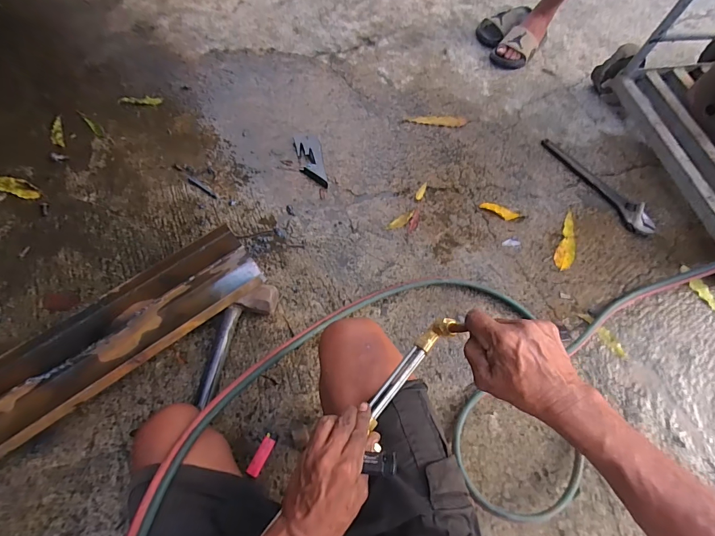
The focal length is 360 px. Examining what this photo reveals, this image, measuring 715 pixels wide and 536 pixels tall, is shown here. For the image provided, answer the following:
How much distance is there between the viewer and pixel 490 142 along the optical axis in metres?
1.029

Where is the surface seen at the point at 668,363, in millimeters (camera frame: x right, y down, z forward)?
(679, 208, 794)

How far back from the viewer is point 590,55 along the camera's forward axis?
1.187m

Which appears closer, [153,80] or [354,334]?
[354,334]

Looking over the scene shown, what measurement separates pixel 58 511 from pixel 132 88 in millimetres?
992

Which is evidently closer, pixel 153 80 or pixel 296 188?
pixel 296 188

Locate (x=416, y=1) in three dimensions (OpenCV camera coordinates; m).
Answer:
(0.201, -0.913, 1.246)

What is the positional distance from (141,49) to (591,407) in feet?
4.502

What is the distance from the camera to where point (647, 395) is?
0.765 m

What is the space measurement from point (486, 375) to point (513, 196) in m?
0.719

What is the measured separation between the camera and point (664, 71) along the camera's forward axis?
1.061 meters

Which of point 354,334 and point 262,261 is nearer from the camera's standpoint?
point 354,334

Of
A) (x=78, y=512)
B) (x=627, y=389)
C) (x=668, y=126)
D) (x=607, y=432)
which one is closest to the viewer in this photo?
(x=607, y=432)

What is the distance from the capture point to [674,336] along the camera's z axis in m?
0.820

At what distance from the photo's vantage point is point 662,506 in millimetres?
277

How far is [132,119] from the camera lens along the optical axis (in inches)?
37.96

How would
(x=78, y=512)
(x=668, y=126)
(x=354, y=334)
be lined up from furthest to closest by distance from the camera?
(x=668, y=126) → (x=78, y=512) → (x=354, y=334)

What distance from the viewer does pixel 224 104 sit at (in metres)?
1.018

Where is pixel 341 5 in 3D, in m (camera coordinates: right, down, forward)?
(-0.054, -0.874, 1.212)

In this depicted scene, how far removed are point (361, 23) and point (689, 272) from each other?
46.21 inches

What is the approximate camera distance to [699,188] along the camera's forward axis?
2.984ft

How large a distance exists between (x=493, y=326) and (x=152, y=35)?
129.8cm

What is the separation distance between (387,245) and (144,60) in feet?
2.970
